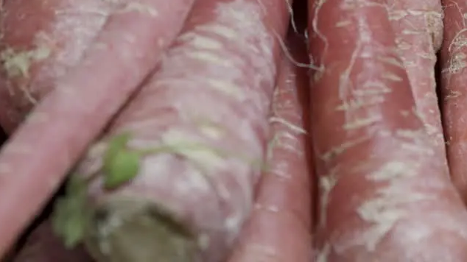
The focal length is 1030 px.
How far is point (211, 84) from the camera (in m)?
0.338
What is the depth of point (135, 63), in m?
0.338
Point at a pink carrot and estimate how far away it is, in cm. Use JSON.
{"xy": [205, 99], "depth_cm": 33.2}
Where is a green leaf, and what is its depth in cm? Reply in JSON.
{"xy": [72, 213], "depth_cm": 30.6}
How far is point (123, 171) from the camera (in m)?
0.296
